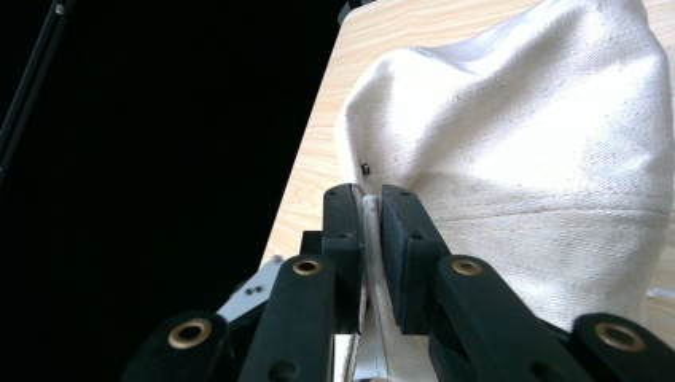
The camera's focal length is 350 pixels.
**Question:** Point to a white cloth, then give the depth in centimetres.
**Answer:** (540, 144), 16.2cm

